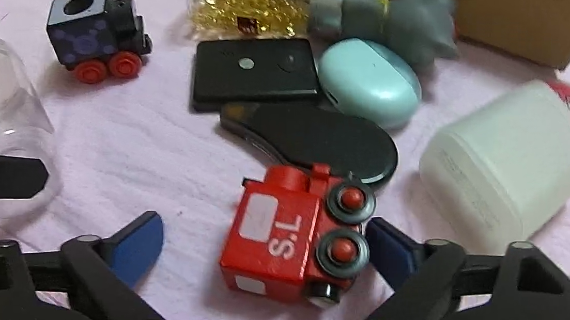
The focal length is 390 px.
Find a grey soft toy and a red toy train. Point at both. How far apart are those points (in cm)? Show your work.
Grey soft toy: at (407, 20), depth ~ 19.9 cm
Red toy train: at (296, 237), depth ~ 12.7 cm
Gap across the image ~ 12.0 cm
Depth gap = 19.9 - 12.7 = 7.2 cm
Distance = sqrt(gap across the image**2 + depth gap**2) = sqrt(12.0**2 + 7.2**2) = 14.0 cm
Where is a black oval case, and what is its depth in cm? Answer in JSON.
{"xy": [314, 144], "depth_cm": 17.2}
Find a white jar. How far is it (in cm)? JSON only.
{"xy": [511, 164], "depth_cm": 13.3}
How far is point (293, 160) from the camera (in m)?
0.168
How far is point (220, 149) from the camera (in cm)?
18.4
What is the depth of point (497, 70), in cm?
23.0
